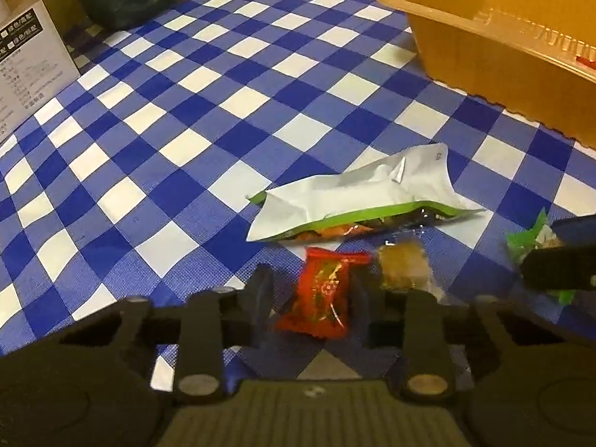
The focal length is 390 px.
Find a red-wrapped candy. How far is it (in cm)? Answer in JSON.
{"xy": [324, 300], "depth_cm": 14.3}
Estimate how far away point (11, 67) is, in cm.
26.1
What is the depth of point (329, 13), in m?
0.35
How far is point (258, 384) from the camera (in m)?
0.06
